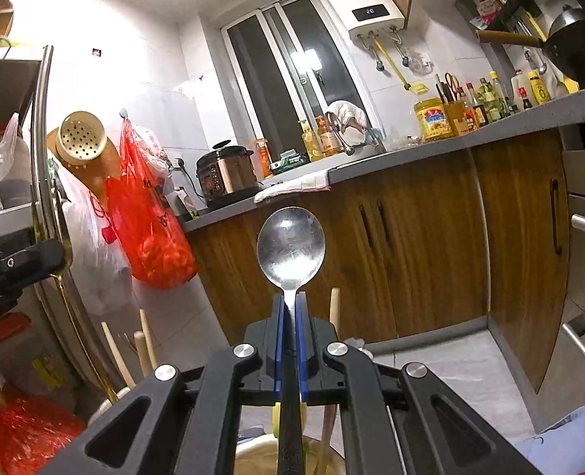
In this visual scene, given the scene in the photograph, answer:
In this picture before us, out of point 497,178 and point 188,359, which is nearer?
point 497,178

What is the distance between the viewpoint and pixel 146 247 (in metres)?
0.747

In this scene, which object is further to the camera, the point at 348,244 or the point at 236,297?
the point at 236,297

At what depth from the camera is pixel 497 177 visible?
1.716ft

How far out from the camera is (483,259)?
72.9 centimetres

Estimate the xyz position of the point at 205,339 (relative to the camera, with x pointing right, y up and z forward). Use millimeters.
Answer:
(-396, -467, 1038)

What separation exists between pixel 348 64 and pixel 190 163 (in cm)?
117.6

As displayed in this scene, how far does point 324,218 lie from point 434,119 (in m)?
0.761

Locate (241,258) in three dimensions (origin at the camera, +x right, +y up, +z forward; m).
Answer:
(-0.207, -0.086, 1.014)

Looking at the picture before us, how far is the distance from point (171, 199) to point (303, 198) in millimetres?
538

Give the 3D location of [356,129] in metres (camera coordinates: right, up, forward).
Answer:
(0.319, 0.533, 1.138)

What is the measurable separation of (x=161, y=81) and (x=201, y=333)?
1.380m

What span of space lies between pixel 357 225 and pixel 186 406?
83.5 cm

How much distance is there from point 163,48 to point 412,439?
1869 mm

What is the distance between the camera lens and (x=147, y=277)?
2.468ft

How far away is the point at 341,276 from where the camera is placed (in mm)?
909

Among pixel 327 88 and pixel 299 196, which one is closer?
pixel 299 196

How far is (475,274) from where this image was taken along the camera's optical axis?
0.752m

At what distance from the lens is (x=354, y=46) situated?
1126 mm

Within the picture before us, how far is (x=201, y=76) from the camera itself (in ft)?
4.307

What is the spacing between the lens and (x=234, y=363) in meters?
0.070

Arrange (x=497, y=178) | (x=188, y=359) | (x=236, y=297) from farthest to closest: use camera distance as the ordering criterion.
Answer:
(x=236, y=297), (x=188, y=359), (x=497, y=178)

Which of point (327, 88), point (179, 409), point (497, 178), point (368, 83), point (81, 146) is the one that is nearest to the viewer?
point (179, 409)
